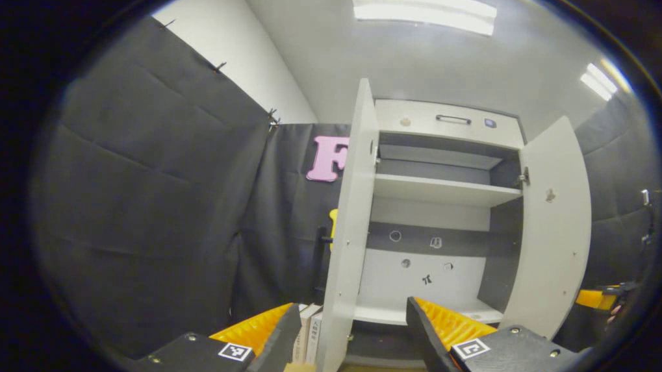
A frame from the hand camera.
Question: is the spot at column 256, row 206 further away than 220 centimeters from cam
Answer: no

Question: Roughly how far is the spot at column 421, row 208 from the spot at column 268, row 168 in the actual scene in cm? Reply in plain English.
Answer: That's roughly 76 centimeters.

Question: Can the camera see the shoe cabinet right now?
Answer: yes

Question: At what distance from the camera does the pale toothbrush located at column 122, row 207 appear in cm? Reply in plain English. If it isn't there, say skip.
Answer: skip

